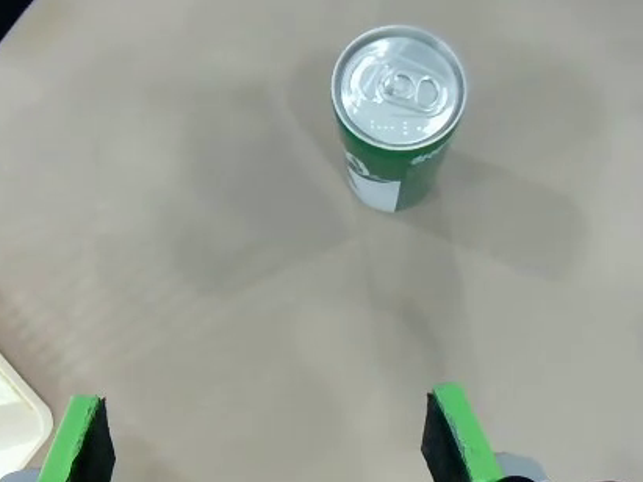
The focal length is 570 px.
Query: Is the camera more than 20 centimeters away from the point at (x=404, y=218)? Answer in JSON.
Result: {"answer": true}
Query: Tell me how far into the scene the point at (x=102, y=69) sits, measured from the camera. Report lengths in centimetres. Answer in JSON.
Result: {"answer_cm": 36.9}
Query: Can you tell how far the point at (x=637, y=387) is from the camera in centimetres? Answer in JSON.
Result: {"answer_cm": 30.9}
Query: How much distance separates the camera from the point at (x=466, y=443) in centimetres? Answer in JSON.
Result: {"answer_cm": 11.2}
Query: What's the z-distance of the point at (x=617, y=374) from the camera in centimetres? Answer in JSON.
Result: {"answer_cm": 31.2}
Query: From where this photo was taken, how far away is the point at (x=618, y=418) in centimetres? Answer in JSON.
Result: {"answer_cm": 30.8}
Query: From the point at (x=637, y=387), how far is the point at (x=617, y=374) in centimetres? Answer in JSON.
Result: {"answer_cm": 1.8}
